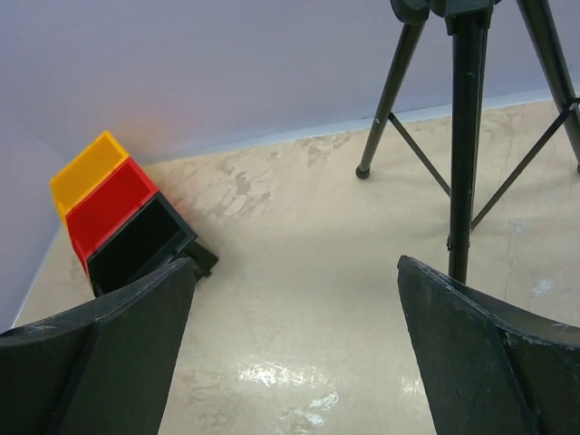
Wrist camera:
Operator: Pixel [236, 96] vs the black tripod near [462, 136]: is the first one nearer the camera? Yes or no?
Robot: No
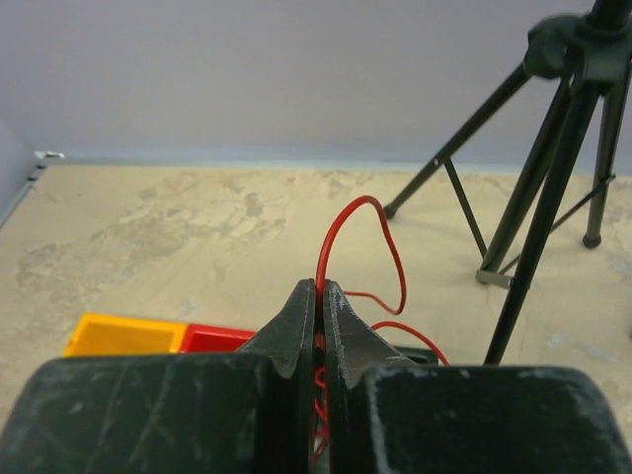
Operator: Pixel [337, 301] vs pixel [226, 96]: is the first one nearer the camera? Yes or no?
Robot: Yes
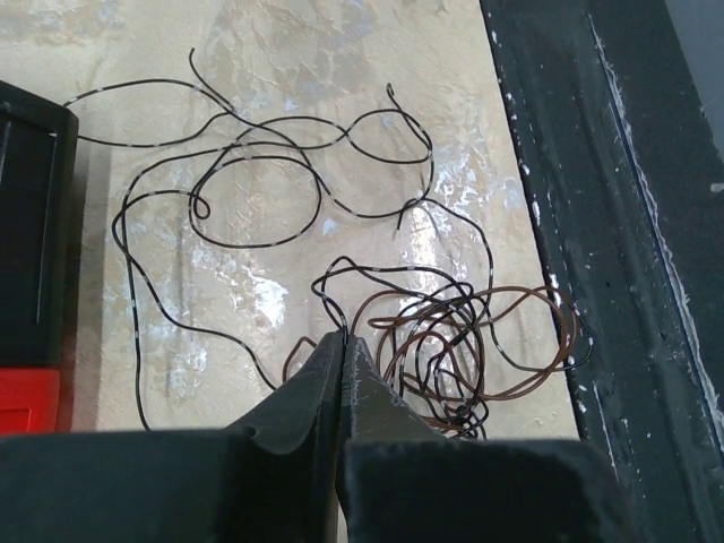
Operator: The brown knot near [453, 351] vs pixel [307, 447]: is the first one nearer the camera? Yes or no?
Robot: No
